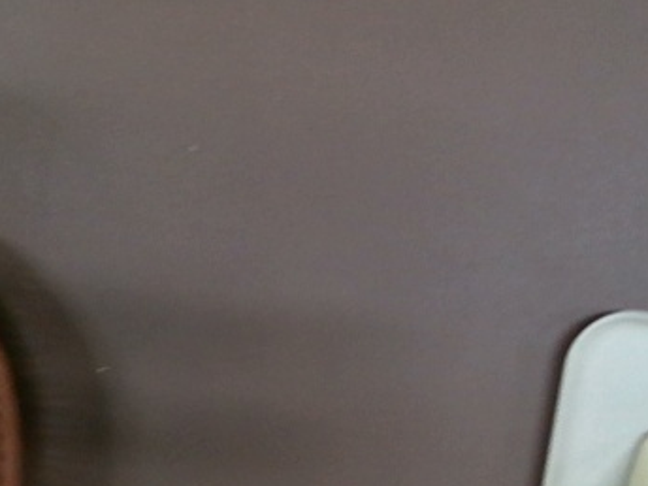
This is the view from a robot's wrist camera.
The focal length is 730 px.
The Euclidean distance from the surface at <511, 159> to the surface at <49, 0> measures 0.285 m.
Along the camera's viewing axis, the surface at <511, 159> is 0.412 m out.
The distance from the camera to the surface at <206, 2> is 0.433 m.
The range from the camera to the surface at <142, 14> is 0.436 m.
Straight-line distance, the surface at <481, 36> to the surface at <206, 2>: 0.157 m.
